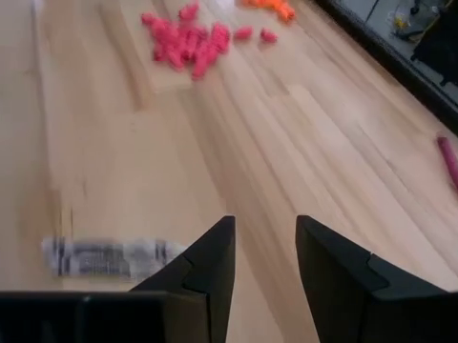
left or right to line up w/ the maroon stick near <456, 174>? Use a full sentence. To line up with the maroon stick near <456, 174>, the gripper must shift right.
Quick check: fingertips to the maroon stick near <456, 174>, along the approach axis, how far? Round it. Use a full sentence. The maroon stick near <456, 174> lies ahead of the gripper tips, along the gripper axis, by 0.17 meters.
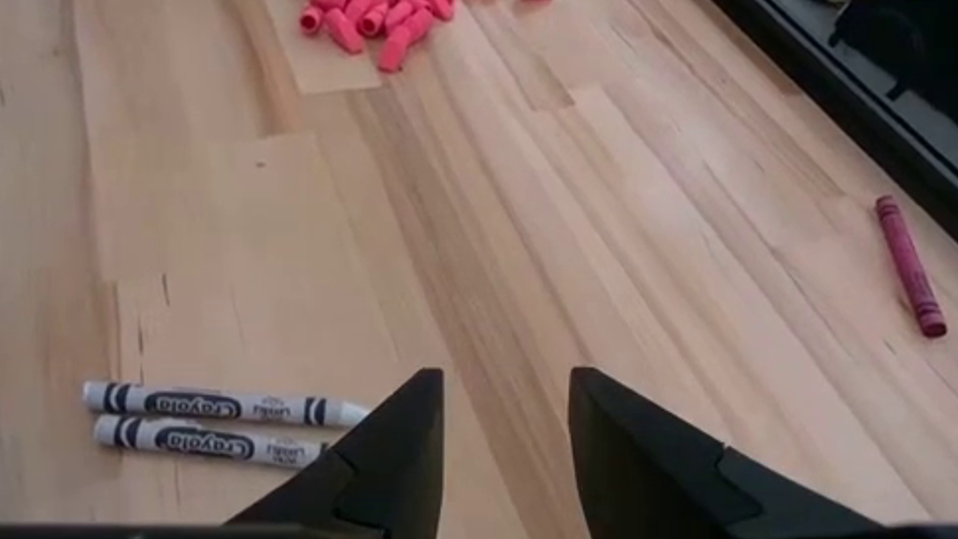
left or right to line up w/ the dark red crayon near <897, 233>? Use a full sentence. To line up with the dark red crayon near <897, 233>, the gripper must shift right.
Quick check: fingertips to the dark red crayon near <897, 233>, along the approach axis, how far? Round it. Use a full sentence. The dark red crayon near <897, 233> lies ahead of the gripper tips, along the gripper axis, by 0.20 meters.
